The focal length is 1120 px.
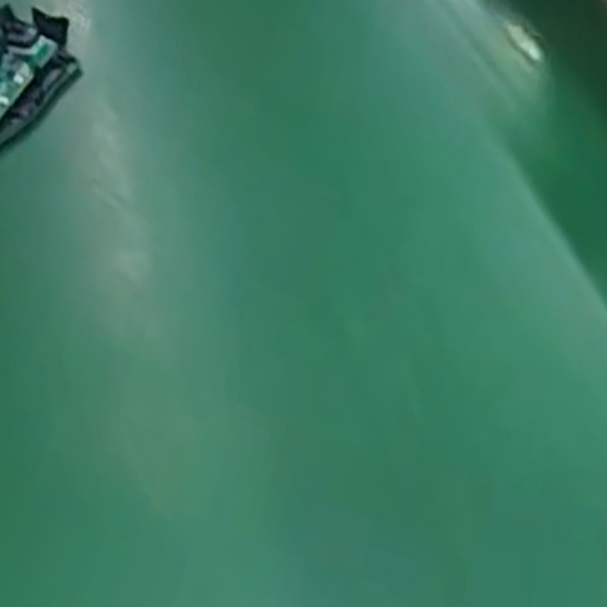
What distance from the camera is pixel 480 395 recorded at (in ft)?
4.639

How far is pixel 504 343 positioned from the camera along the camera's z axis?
1319 mm

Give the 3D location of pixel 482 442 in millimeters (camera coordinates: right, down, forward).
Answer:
(220, 172, 1378)

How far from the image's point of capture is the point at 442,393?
1.493 metres

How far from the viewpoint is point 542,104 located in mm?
711

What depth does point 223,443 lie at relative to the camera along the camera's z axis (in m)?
1.618

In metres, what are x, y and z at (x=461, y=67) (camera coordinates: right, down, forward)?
(0.118, -0.176, 0.836)

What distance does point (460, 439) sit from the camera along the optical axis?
1.434 metres

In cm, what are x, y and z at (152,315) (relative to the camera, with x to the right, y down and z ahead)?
(-21.4, 1.7, 158.3)

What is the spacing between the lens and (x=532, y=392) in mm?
1335

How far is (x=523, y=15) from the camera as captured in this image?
705 millimetres

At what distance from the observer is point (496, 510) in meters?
1.185
